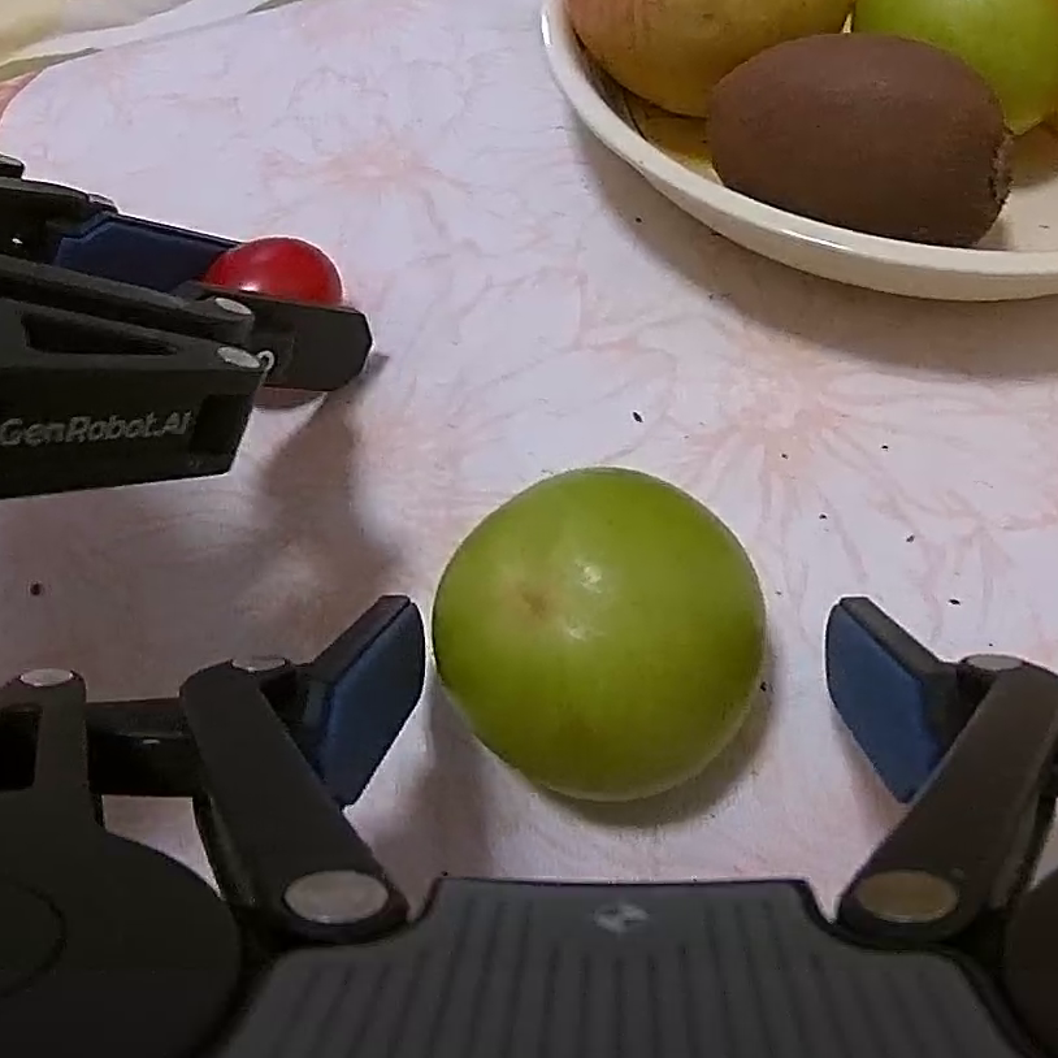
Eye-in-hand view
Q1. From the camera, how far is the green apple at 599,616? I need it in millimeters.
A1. 135mm

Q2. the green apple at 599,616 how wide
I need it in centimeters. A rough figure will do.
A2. 5cm

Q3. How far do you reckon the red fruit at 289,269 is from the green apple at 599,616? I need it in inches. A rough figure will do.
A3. 5in

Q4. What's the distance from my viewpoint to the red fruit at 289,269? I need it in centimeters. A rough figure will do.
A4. 21cm

